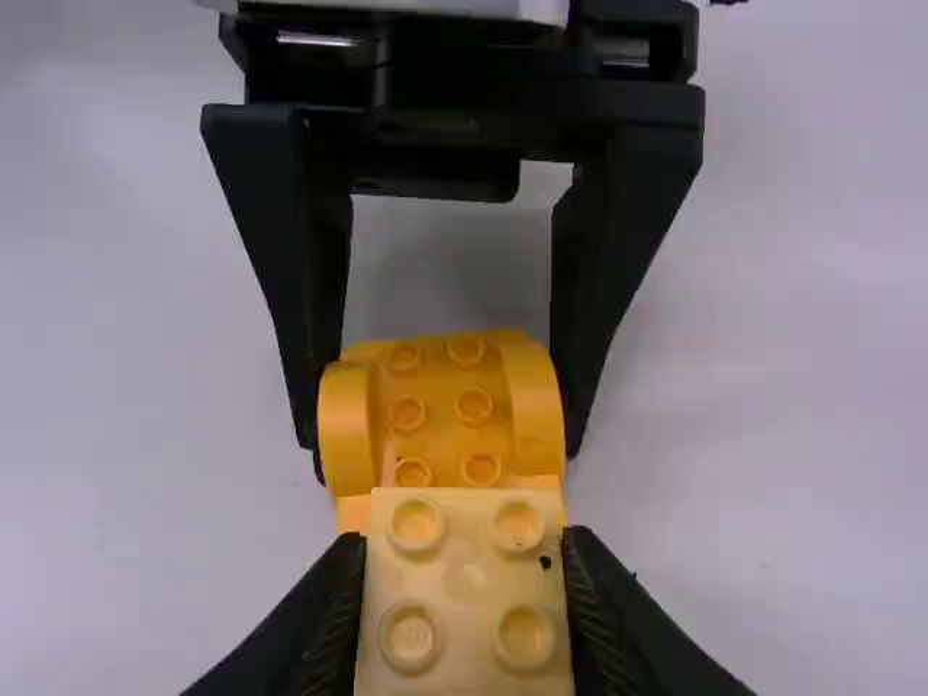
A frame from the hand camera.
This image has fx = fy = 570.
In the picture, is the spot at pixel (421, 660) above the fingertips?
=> no
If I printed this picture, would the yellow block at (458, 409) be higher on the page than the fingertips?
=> yes
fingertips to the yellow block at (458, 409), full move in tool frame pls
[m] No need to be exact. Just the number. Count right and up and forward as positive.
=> 0.00, 0.01, 0.04
